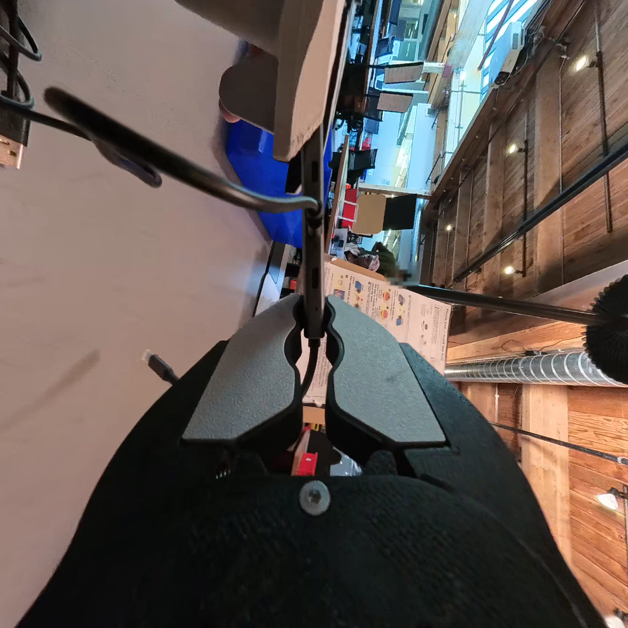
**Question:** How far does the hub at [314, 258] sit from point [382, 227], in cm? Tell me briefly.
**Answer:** Between point [382, 227] and the hub at [314, 258], the distance is 211.4cm.

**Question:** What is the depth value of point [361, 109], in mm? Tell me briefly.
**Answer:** From the lens, point [361, 109] is about 3128mm away.

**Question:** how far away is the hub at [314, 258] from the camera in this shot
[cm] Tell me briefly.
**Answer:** The hub at [314, 258] sits 10.7cm from the camera.

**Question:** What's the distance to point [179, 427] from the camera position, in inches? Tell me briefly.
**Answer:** Point [179, 427] appears at a camera distance of 2.6in.

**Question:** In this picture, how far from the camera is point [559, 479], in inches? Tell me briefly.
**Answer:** In this image, the depth of point [559, 479] is roughly 106.6in.

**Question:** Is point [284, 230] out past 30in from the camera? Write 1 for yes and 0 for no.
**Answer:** 0

